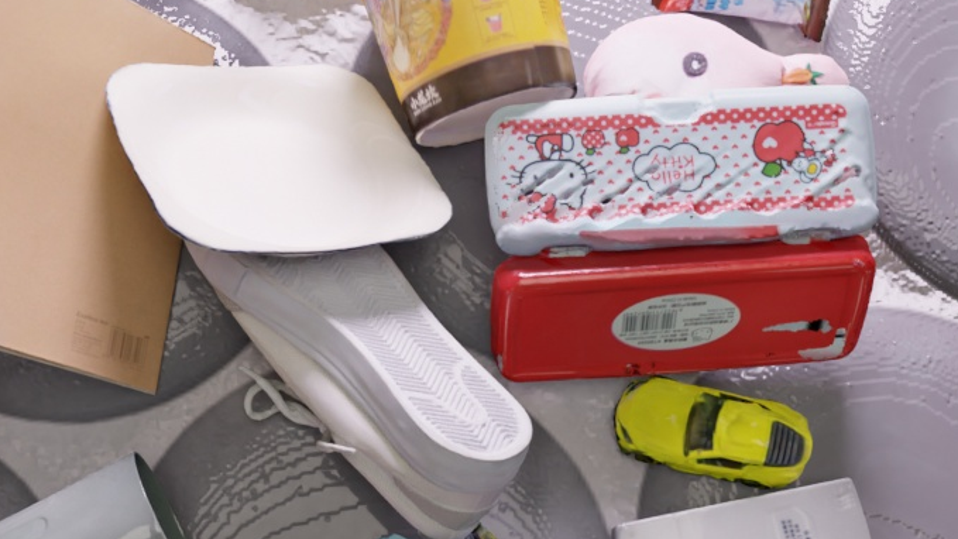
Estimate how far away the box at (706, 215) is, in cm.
68.0
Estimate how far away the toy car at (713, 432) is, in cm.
70.0
